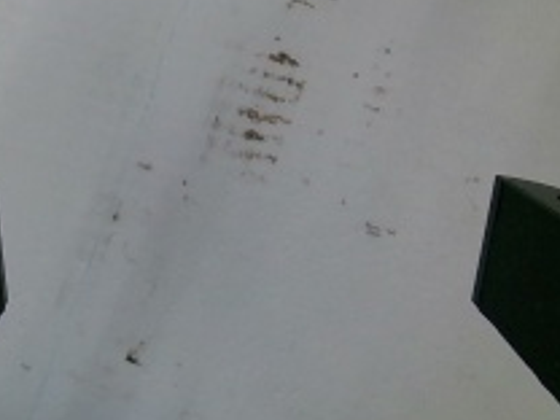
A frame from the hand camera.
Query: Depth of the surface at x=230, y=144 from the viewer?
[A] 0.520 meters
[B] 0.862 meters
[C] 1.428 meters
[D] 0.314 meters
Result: [D]
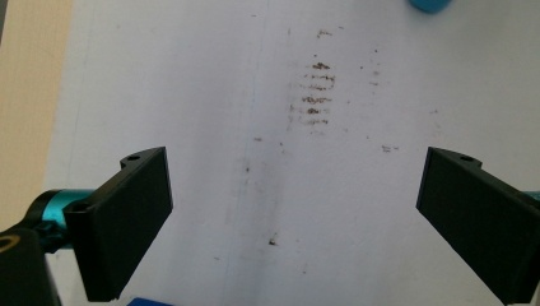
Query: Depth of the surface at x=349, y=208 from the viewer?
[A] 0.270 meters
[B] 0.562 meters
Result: [A]
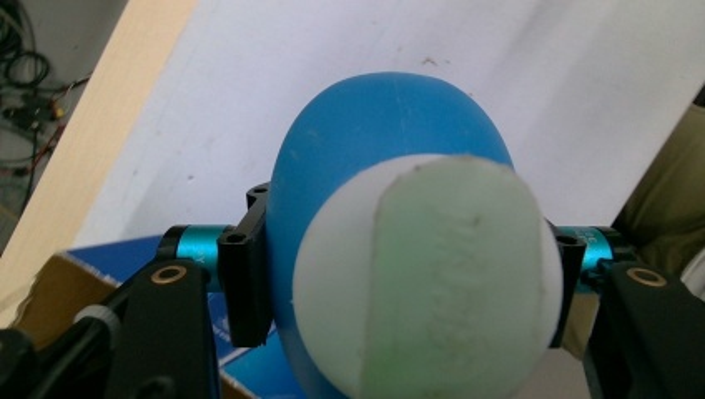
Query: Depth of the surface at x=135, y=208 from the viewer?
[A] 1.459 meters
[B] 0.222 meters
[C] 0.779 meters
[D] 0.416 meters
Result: [D]
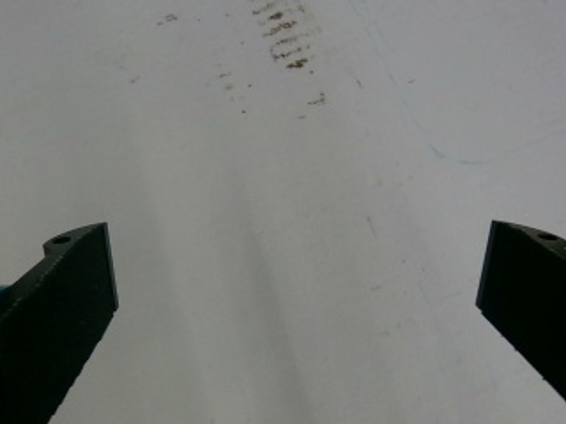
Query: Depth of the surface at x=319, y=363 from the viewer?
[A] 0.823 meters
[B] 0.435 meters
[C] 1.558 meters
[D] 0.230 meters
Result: [D]
